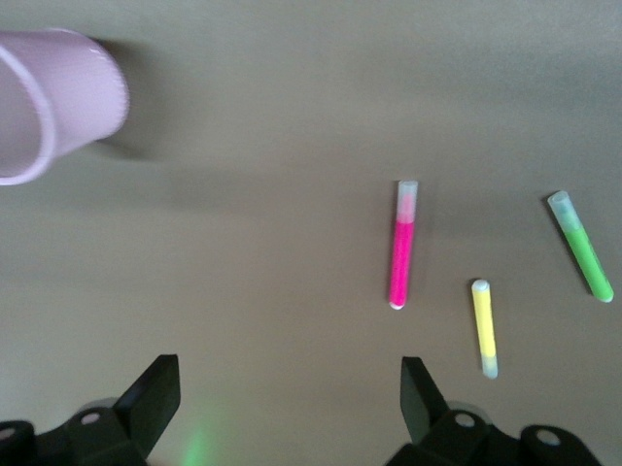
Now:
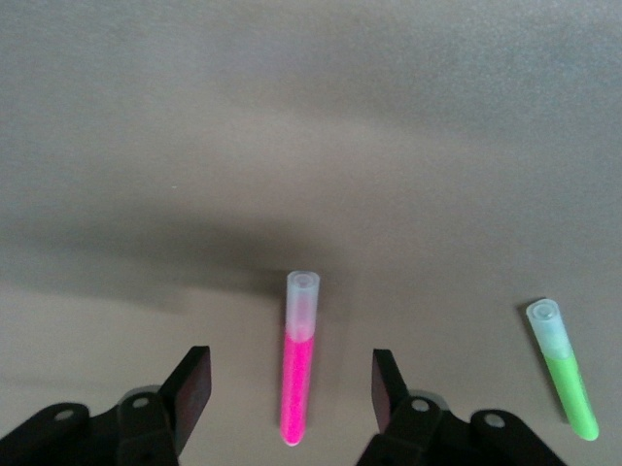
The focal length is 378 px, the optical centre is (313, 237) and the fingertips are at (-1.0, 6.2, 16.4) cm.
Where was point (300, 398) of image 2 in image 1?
[405, 266]
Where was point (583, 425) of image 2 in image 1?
[600, 287]
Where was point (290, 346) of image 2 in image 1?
[399, 227]
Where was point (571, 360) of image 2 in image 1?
[582, 231]
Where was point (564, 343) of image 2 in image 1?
[574, 218]
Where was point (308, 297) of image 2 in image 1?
[411, 193]
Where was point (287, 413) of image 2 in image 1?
[395, 279]
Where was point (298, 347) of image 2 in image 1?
[404, 228]
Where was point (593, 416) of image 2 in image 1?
[605, 278]
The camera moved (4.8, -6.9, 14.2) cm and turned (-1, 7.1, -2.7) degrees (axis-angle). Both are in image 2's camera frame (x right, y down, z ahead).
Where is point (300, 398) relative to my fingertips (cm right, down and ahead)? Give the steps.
In image 1: (405, 266)
Lens distortion: small
Without the rotation = (405, 266) rotated by (1, -7.1, 2.7) degrees = (355, 262)
Disparity in y = 262 - 398 = -136 px
Pixels from centre = 262 - 237 = 25 px
Depth = (focal length · move down - pixels from centre · move ahead) / disparity = (378 · (-6.9) - 25 · 14.2) / (-136) = (-2608.2 - 355) / (-136) = -2963.2 / (-136) = 21.8 cm
Right of the camera = (x - centre x) · depth / focal length = (300 - 313) · 21.8 / 378 = -0.7 cm
Down from the camera = (y - centre y) · depth / focal length = (398 - 237) · 21.8 / 378 = 9.3 cm
From the fingertips = (right, down, depth) - fingertips = (-0.7, 9.3, 21.8) - (-1.0, 6.2, 16.4) = (0.3, 3.1, 5.4) cm
Between the fingers? no
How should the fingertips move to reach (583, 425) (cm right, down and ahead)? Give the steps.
In image 1: (600, 287)
Lens distortion: small
Without the rotation = (600, 287) rotated by (1, -7.1, 2.7) degrees = (529, 288)
Disparity in y = 288 - 425 = -137 px
Pixels from centre = 288 - 237 = 51 px
Depth = (focal length · move down - pixels from centre · move ahead) / disparity = (378 · (-6.9) - 51 · 14.2) / (-137) = (-2608.2 - 724.2) / (-137) = -3332.4 / (-137) = 24.3 cm
Right of the camera ≈ 17.5 cm
Down from the camera ≈ 12.3 cm
From the fingertips = (right, down, depth) - fingertips = (17.5, 12.3, 24.3) - (-1.0, 6.2, 16.4) = (18.5, 6.1, 7.9) cm
Between the fingers? no
